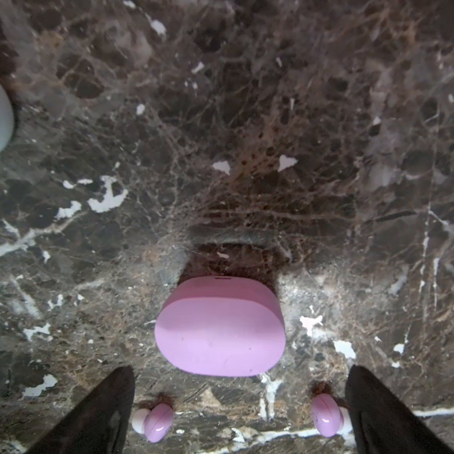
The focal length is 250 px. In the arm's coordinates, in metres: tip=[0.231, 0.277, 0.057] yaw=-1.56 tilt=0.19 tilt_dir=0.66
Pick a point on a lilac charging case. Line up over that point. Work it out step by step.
Lilac charging case: pixel (219, 324)
Where the gripper would land: (240, 345)
Offset right in the picture ≈ -0.009 m
Offset up in the picture ≈ 0.010 m
Picture right, in the arm's axes = (cos(yaw), sin(yaw)) = (cos(-1.56), sin(-1.56)) = (0.011, -1.000)
Picture up, in the arm's axes = (-sin(yaw), cos(yaw)) = (1.000, 0.011)
Move = offset right * picture right + offset up * picture up = -0.009 * (0.011, -1.000) + 0.010 * (1.000, 0.011) = (0.010, 0.009) m
Target = tip + move = (0.231, 0.277) + (0.010, 0.009) = (0.241, 0.286) m
Length of the move = sqrt(0.010^2 + 0.009^2) = 0.013 m
Lined up already (within 0.02 m)? 0.013 < 0.02, so yes
